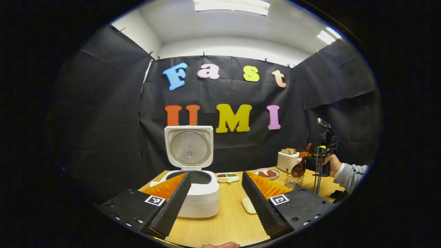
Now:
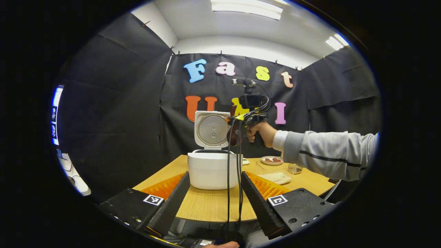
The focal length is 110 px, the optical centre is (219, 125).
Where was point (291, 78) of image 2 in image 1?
[283, 76]
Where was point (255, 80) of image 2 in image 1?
[243, 82]
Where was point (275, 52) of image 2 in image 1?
[264, 51]
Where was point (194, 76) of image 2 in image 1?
[174, 83]
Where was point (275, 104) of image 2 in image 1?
[267, 107]
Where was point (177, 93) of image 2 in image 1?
[157, 103]
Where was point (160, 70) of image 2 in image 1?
[138, 78]
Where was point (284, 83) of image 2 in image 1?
[275, 83]
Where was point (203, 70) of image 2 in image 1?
[184, 75]
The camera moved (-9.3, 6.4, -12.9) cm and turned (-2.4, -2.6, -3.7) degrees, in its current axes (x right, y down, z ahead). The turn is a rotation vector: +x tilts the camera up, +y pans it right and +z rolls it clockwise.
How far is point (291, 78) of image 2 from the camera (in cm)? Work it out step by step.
Same point in image 1: (283, 76)
Lens distortion: too large to triangulate
Depth: about 109.6 cm
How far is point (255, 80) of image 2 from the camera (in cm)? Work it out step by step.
Same point in image 1: (243, 82)
Lens distortion: too large to triangulate
Depth: about 107.5 cm
